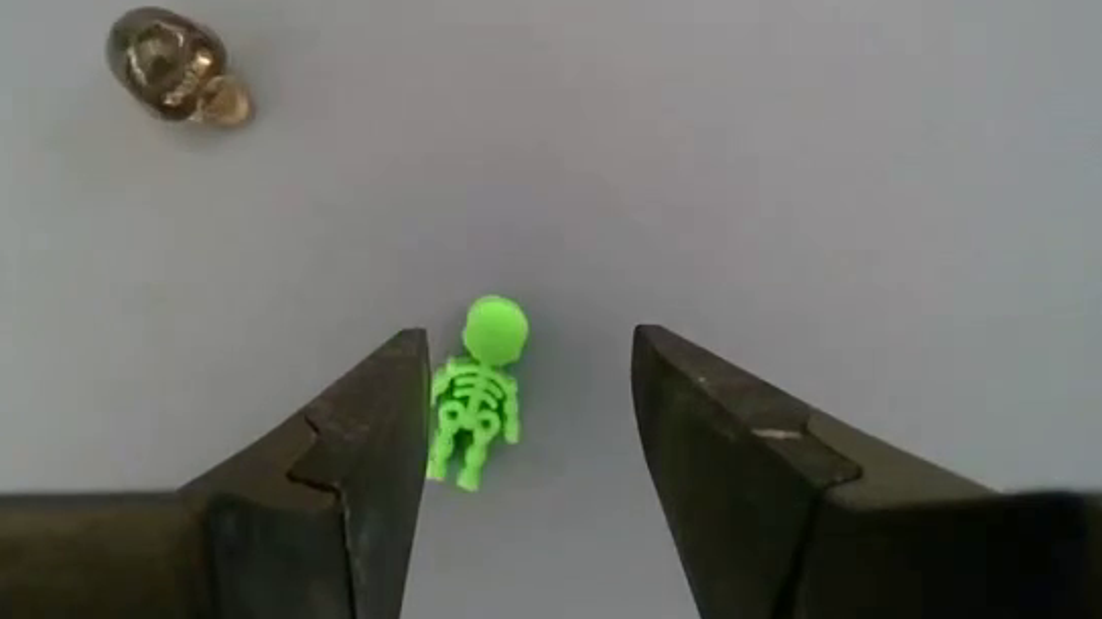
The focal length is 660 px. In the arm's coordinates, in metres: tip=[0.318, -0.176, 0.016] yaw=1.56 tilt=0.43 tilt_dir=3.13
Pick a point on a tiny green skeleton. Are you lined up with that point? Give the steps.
Tiny green skeleton: pixel (473, 388)
Spot straight below the gripper: (523, 359)
Offset right in the image ~ -0.009 m
Offset up in the image ~ -0.005 m
Image right, in the arm's axes = (cos(yaw), sin(yaw)) = (cos(1.56), sin(1.56)) = (0.011, 1.000)
Image up, in the arm's axes = (-sin(yaw), cos(yaw)) = (-1.000, 0.011)
Move = offset right * image right + offset up * image up = -0.009 * (0.011, 1.000) + (-0.005) * (-1.000, 0.011) = (0.005, -0.009) m
Target = tip + move = (0.318, -0.176) + (0.005, -0.009) = (0.323, -0.185) m
Distance to move = sqrt(0.005**2 + (-0.009)**2) = 0.010 m
Lined up (within 0.02 m)? 0.010 < 0.02, so yes
